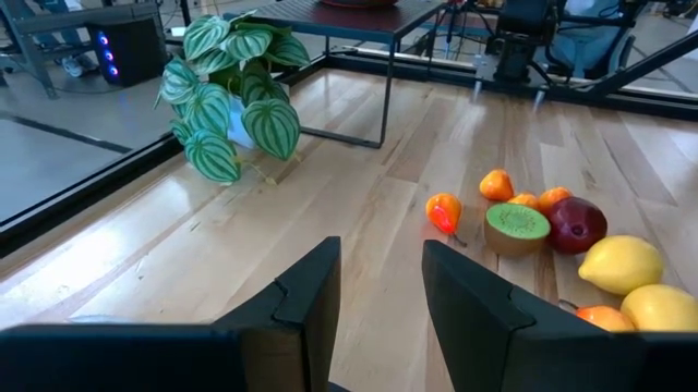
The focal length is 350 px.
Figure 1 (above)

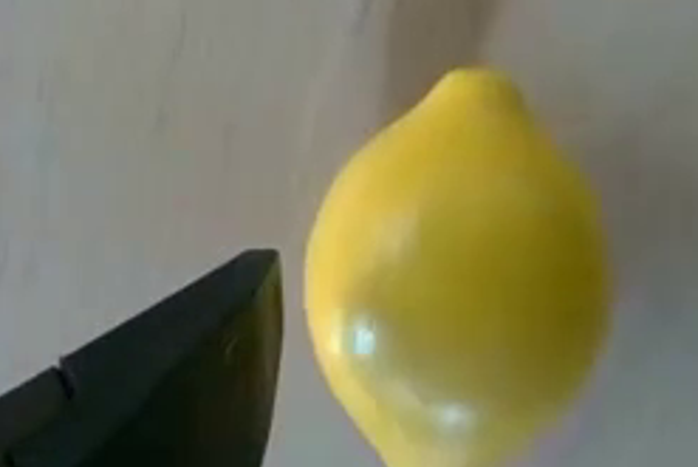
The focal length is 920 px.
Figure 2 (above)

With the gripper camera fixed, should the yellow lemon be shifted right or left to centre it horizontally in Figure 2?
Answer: left
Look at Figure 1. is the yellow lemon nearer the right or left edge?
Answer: right
